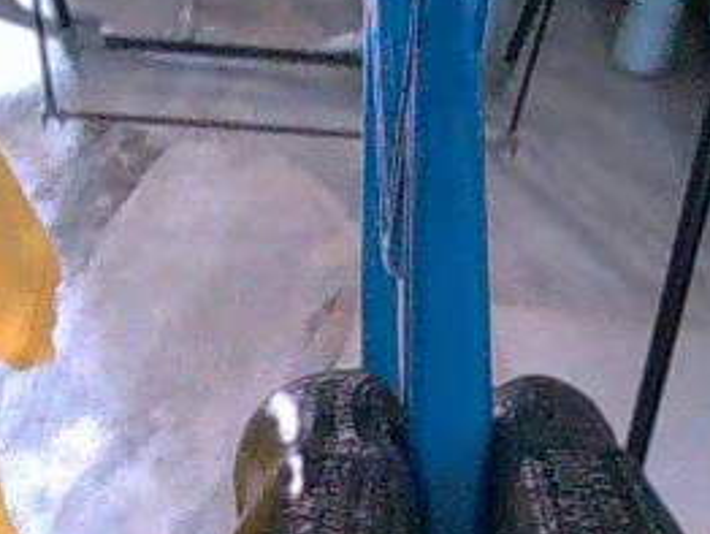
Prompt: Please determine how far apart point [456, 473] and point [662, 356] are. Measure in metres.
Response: About 0.755 m

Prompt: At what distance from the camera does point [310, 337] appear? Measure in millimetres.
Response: About 1099 mm

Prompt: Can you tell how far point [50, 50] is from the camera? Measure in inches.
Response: About 53.7 in

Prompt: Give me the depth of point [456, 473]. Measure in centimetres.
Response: About 8.0 cm

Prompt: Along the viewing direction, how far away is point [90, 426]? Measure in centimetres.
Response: About 98.6 cm

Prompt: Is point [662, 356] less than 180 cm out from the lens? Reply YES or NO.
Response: YES

